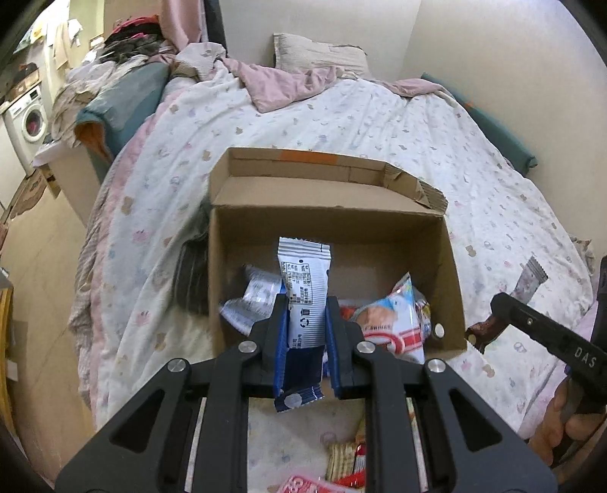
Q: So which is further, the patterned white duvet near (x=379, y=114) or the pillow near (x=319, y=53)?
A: the pillow
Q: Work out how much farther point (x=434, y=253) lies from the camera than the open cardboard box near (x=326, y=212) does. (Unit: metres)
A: 0.047 m
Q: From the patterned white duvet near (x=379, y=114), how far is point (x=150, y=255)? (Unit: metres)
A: 0.772 m
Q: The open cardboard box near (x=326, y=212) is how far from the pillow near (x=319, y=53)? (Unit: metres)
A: 1.361 m
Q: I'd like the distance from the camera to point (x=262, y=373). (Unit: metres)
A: 0.068 m
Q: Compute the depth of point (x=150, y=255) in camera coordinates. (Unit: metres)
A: 0.285 m
